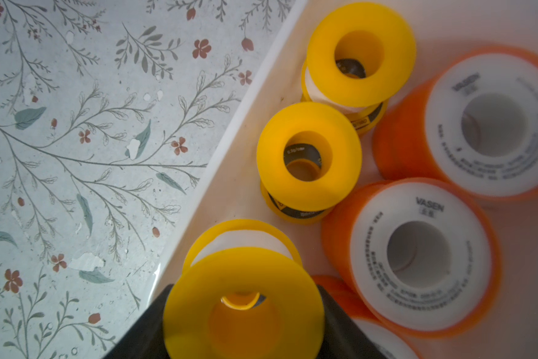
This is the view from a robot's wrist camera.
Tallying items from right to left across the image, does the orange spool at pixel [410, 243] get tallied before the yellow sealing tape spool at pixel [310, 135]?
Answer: Yes.
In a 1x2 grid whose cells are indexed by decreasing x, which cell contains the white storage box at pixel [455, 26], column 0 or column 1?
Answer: Column 0.
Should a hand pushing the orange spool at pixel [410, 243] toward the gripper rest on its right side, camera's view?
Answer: Yes.
